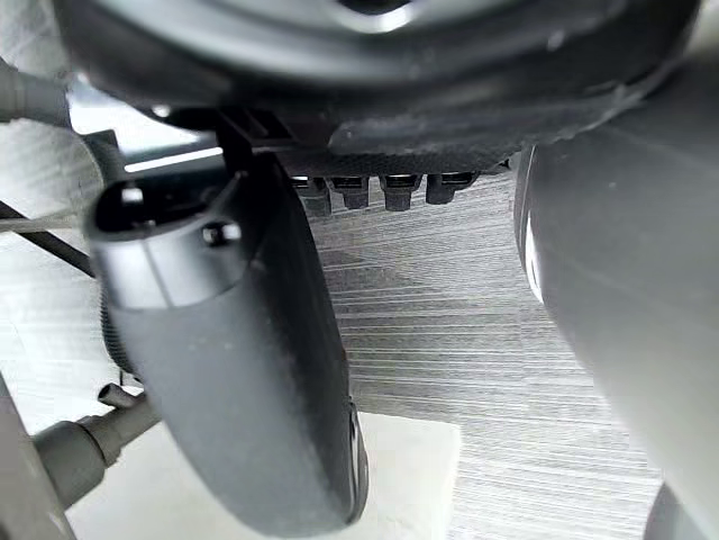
Operator: The point at (462, 360) or the point at (670, 309): which one is nearer the camera?
Robot: The point at (670, 309)
Operator: Which is closer to where the photo was taken from, the point at (378, 127) or the point at (485, 210)?
Robot: The point at (378, 127)
Operator: Is the point at (585, 420) in excess of 100 cm from the lens?
Robot: Nope
Operator: Distance of the point at (155, 129) from the lens in centimeters?
Robot: 4.9 cm
Operator: The point at (378, 127) is how far from the point at (485, 210) in centimeters?
Robot: 55.8 cm
Operator: Compute the depth of the point at (384, 332) in camera coordinates. In centimeters, please.
Robot: 70.3 cm
